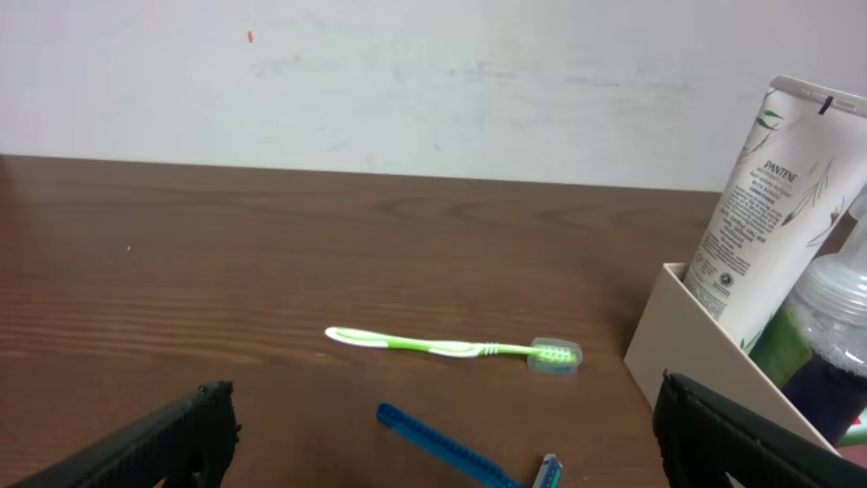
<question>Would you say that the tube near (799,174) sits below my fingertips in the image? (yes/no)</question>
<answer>No.</answer>
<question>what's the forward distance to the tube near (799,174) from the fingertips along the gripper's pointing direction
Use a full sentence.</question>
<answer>Counting only the direction the gripper points, the tube near (799,174) is ahead of the jaw tips by 137 millimetres.</answer>
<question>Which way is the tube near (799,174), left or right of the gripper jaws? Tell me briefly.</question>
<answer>The tube near (799,174) lies to the gripper's right.</answer>
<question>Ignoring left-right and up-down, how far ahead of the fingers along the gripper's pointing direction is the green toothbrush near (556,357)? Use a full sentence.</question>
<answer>In the pointing direction, the distance still to close between the jaws and the green toothbrush near (556,357) is 176 millimetres.</answer>
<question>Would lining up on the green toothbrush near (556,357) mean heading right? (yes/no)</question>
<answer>Yes.</answer>
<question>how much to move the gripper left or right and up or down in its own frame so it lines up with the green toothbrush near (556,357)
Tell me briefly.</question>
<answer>Move 85 millimetres to the right and 137 millimetres down.</answer>
